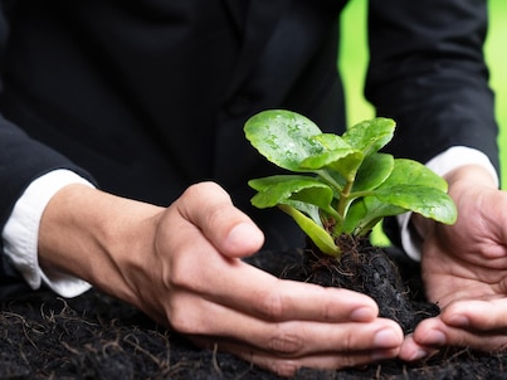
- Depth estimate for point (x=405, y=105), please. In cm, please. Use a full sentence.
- The estimated depth of point (x=405, y=105) from the camera is 117.9 centimetres.
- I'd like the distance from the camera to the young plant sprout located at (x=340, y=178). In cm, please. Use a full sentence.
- The camera sees the young plant sprout located at (x=340, y=178) at a depth of 88.7 centimetres.
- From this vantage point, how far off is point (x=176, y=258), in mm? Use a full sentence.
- Point (x=176, y=258) is at a depth of 828 millimetres.
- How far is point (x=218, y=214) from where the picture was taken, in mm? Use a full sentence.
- The z-distance from the camera to point (x=218, y=214) is 815 millimetres.
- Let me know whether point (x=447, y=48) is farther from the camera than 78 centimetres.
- yes
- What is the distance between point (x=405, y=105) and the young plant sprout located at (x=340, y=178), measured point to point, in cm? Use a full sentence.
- The 3D distance between point (x=405, y=105) and the young plant sprout located at (x=340, y=178) comes to 30.0 centimetres.
